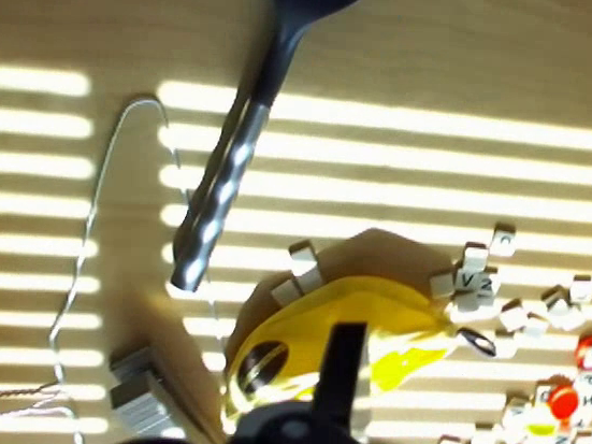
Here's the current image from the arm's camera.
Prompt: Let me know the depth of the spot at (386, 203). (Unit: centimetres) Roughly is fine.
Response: approx. 62 centimetres

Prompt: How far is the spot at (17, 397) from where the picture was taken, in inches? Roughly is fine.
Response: approx. 26 inches

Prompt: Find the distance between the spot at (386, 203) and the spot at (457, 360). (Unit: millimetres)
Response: approx. 153 millimetres

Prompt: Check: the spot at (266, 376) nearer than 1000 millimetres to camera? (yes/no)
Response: yes

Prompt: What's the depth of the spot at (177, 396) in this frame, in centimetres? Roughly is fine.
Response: approx. 64 centimetres

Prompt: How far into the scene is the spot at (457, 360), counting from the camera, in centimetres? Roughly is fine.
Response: approx. 65 centimetres

